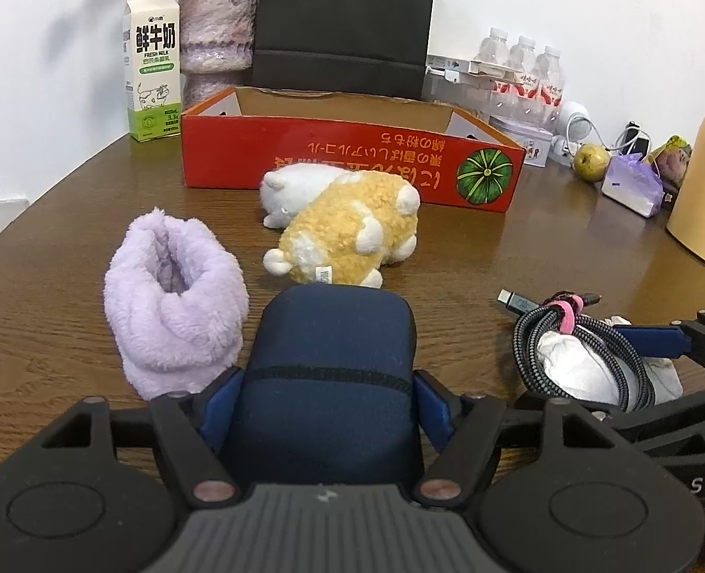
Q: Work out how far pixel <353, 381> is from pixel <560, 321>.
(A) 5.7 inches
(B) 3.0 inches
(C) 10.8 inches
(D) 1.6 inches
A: (A) 5.7 inches
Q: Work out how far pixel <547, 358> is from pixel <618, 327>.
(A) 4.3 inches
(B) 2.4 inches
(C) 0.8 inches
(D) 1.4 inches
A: (B) 2.4 inches
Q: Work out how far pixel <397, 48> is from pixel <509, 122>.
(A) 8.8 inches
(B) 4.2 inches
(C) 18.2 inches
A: (A) 8.8 inches
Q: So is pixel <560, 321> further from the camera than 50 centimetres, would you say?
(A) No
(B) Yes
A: (A) No
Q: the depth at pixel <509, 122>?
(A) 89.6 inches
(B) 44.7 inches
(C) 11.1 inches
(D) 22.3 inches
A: (D) 22.3 inches
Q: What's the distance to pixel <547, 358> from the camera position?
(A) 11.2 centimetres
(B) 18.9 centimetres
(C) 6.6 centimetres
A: (B) 18.9 centimetres
